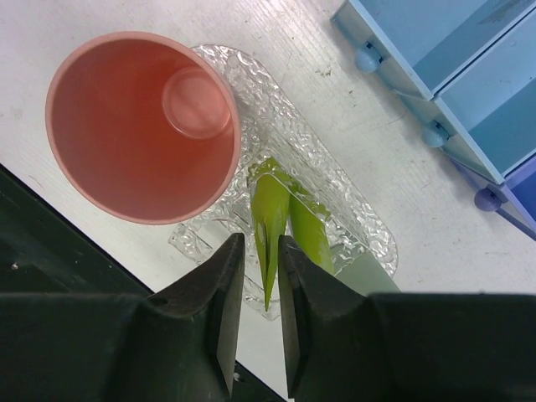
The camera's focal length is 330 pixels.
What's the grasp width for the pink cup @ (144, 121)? 8.6 cm
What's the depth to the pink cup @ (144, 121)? 23.3 cm
